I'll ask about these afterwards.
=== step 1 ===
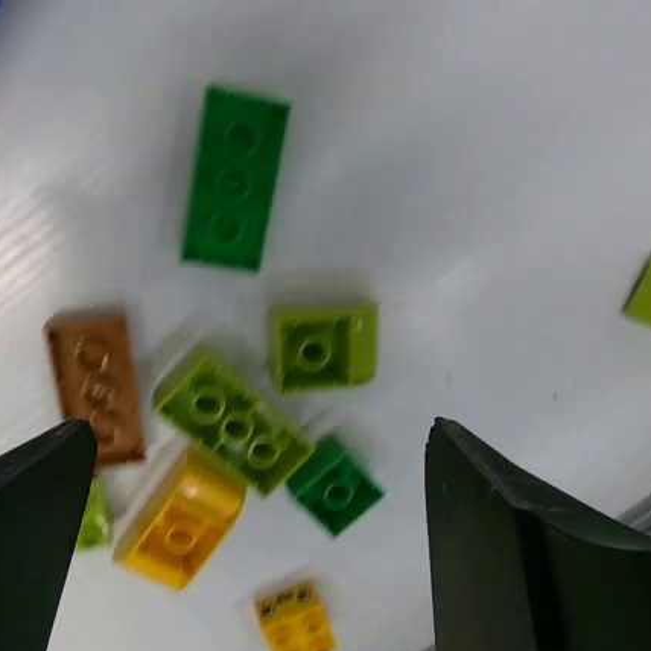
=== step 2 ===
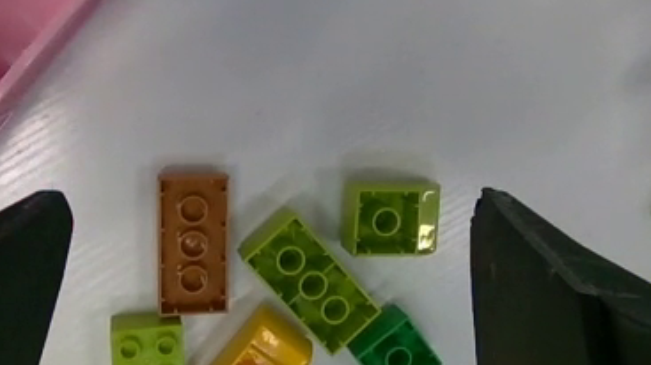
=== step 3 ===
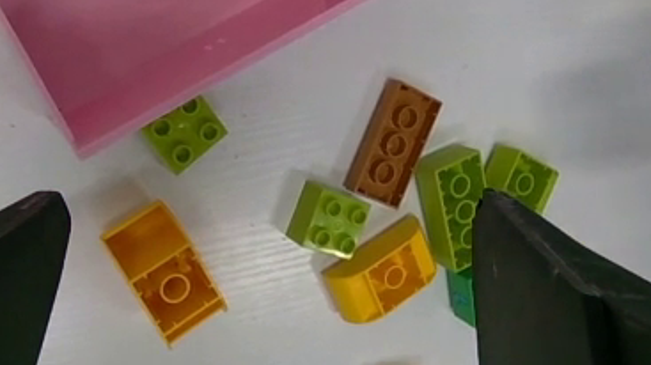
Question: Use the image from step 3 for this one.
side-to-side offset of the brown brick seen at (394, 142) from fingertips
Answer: The left/right gap between the gripper fingers and the brown brick seen at (394, 142) measures 0.072 meters to the right.

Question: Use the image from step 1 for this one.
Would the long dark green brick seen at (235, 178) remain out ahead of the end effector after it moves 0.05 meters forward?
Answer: Yep.

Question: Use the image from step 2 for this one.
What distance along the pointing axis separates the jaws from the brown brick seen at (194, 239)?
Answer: Only counting the approach direction, the brown brick seen at (194, 239) is forward of the fingertip plane by 0.081 meters.

